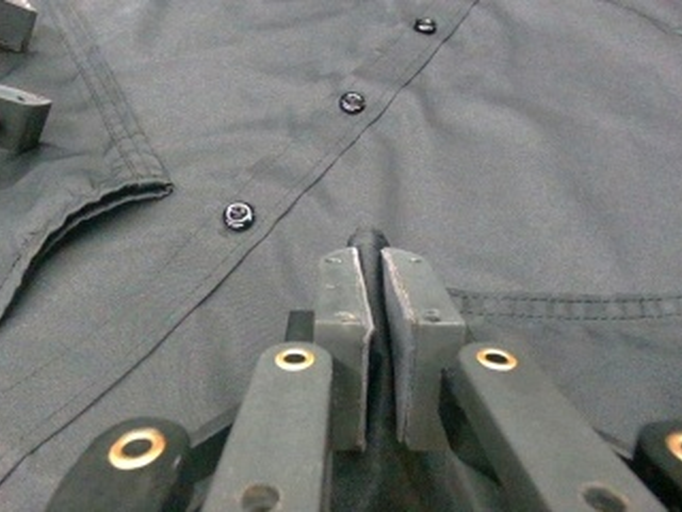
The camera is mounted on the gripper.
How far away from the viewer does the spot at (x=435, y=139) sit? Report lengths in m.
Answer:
0.188 m
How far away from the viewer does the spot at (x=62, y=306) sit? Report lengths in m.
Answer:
0.147 m
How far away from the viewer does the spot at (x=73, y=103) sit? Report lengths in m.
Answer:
0.205 m
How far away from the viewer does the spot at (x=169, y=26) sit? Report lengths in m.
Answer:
0.237 m
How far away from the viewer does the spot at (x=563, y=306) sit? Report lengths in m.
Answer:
0.148 m
